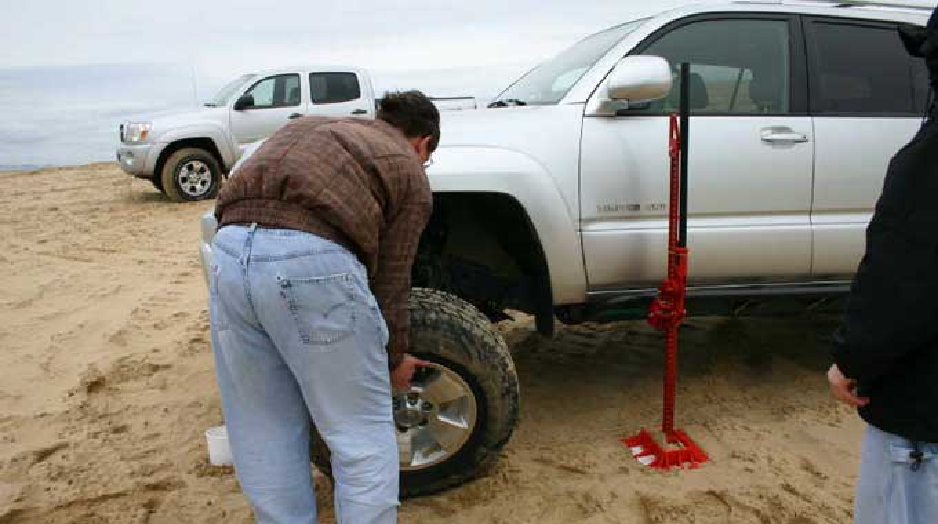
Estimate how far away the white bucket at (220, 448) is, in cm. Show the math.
Endpoints: (214, 426), (221, 466)
Actual span ≈ 17.1 cm
Span in the image = sqrt((221 - 214)^2 + (466 - 426)^2) = 41 px
Focal length ≈ 730 px
Depth = focal length * actual span / span in the image = 730 * 17.1 / 41 = 304.5 cm
